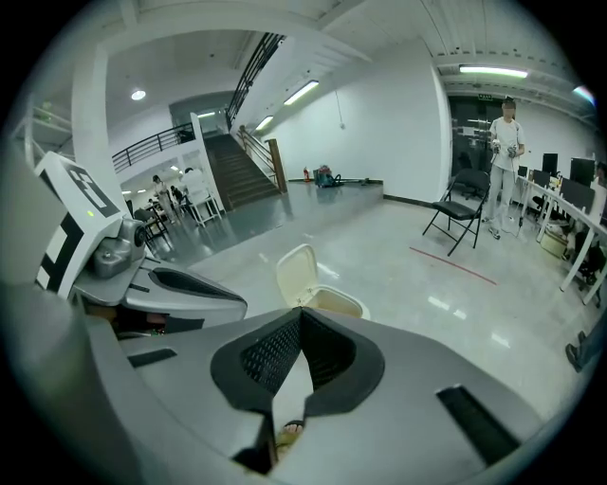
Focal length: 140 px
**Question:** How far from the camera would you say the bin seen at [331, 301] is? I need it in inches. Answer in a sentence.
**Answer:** Looking through the camera, the bin seen at [331, 301] is about 23.7 inches away.

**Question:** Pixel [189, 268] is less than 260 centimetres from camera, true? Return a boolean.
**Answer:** true

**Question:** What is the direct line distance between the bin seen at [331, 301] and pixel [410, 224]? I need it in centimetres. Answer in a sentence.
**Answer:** The direct distance between the bin seen at [331, 301] and pixel [410, 224] works out to 167.4 centimetres.

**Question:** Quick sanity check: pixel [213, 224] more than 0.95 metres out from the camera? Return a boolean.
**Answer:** true

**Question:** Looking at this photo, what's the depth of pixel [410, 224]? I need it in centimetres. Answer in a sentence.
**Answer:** The range from the camera to pixel [410, 224] is 160.0 centimetres.

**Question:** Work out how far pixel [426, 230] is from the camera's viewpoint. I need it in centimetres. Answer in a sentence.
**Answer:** Looking through the camera, pixel [426, 230] is about 134.3 centimetres away.

